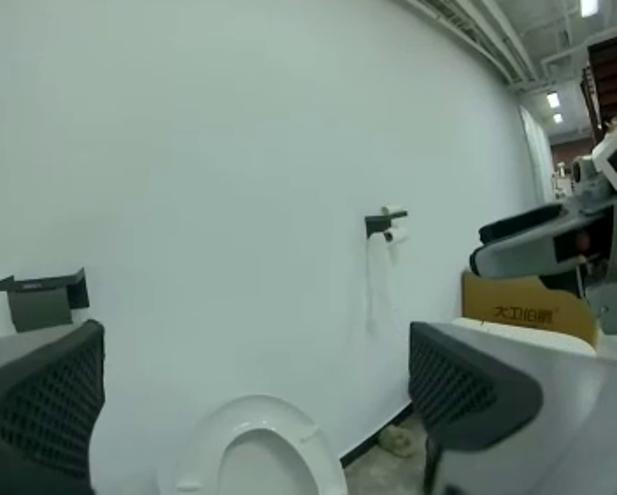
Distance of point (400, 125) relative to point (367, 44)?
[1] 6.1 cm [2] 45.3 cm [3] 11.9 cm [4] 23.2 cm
[2]
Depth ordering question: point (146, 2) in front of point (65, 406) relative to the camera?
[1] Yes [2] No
[2]
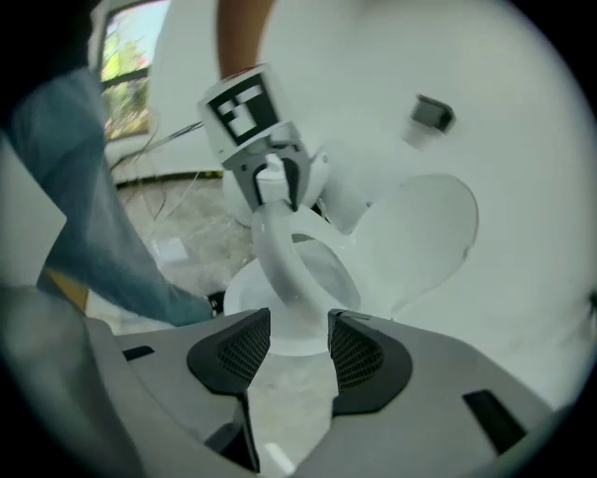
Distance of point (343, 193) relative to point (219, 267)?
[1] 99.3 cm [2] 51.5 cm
[1]
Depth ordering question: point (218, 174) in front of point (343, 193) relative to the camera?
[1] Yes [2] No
[2]
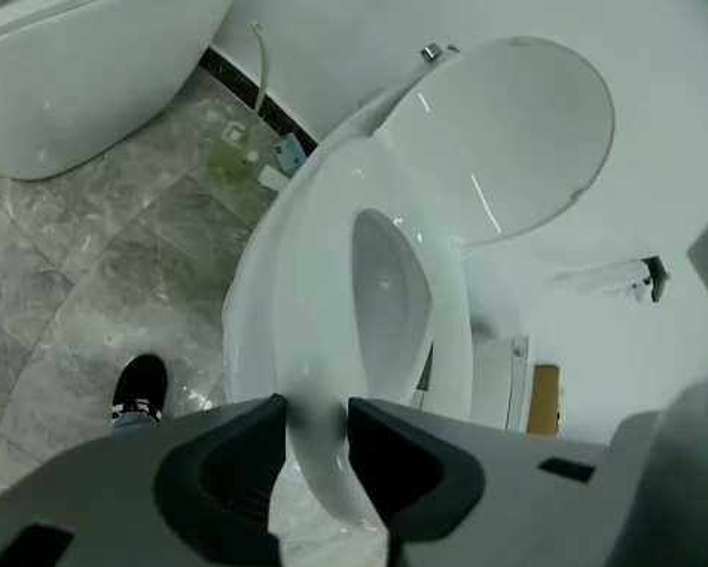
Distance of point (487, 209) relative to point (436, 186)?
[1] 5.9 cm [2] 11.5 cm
[2]
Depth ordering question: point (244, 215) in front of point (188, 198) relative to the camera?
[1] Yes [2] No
[2]
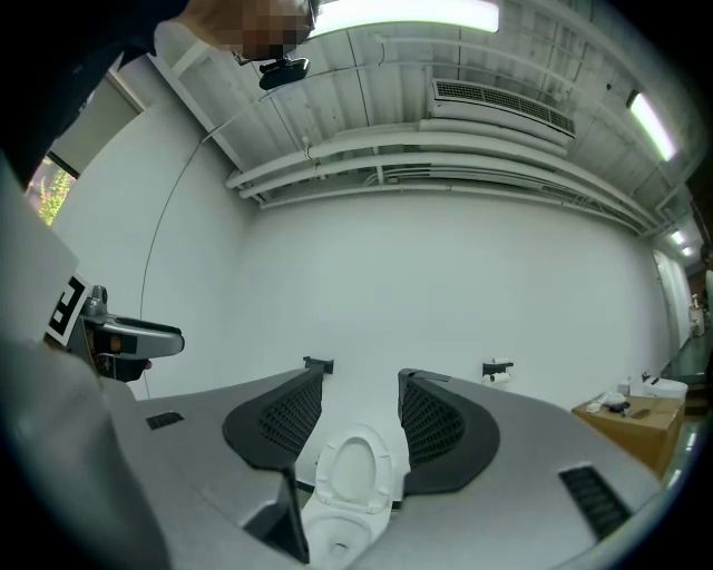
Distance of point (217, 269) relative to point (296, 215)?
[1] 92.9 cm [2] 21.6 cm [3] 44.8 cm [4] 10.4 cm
[1]
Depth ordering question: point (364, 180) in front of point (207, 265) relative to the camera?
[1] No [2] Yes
[1]
